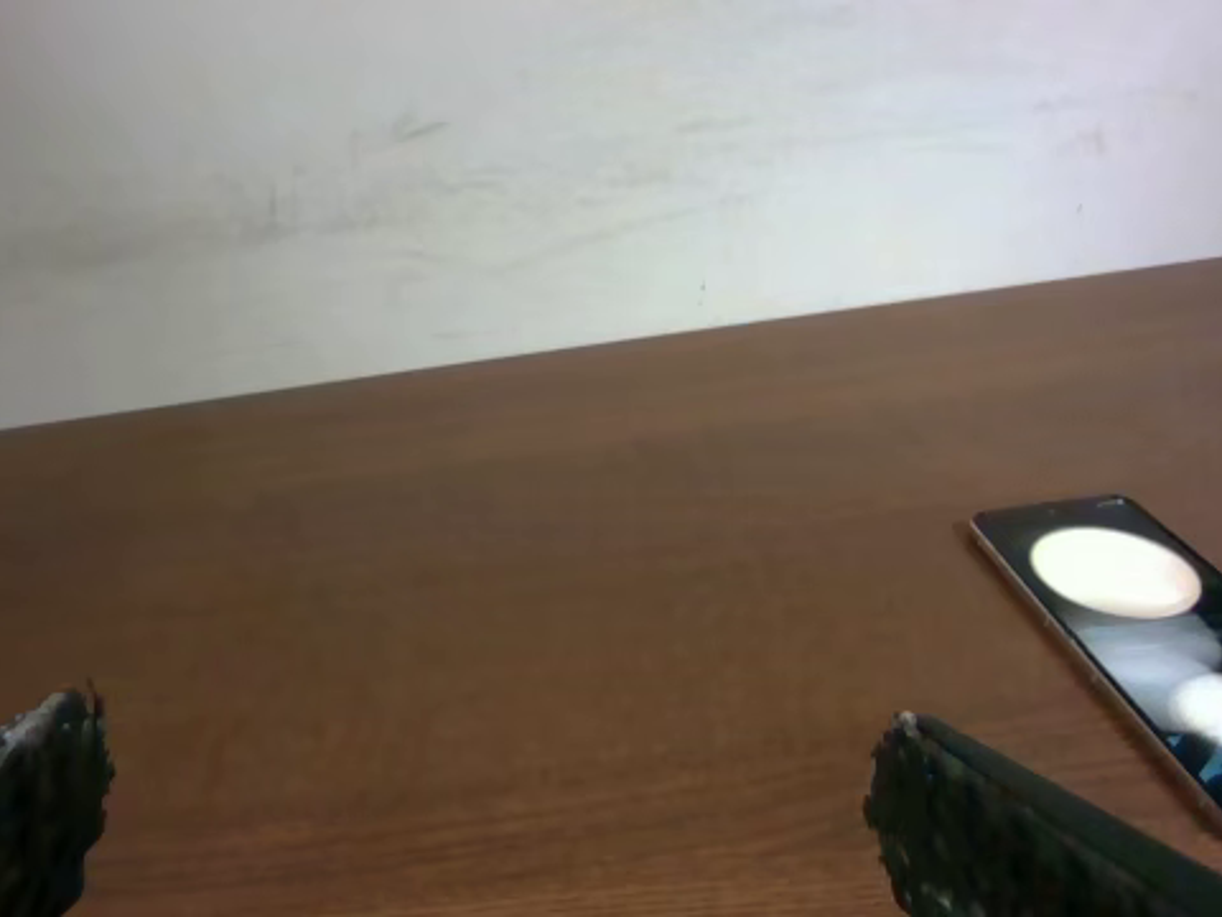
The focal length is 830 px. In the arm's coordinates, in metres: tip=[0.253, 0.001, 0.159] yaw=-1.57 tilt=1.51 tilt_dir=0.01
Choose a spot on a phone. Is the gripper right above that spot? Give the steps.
Phone: pixel (1207, 671)
Where the gripper would land: below the image
Offset right in the image ≈ 0.219 m
Offset up in the image ≈ 0.147 m
Image right, in the arm's axes = (cos(yaw), sin(yaw)) = (cos(-1.57), sin(-1.57)) = (0.001, -1.000)
Image up, in the arm's axes = (-sin(yaw), cos(yaw)) = (1.000, 0.001)
Move = offset right × image right + offset up × image up = 0.219 × (0.001, -1.000) + 0.147 × (1.000, 0.001) = (0.147, -0.219) m
New position = tip + move = (0.253, 0.001) + (0.147, -0.219) = (0.400, -0.218) m
Distance to move = √(0.147² + (-0.219)²) = 0.264 m
Lined up (within 0.02 m)? 0.264 ≥ 0.02, so no
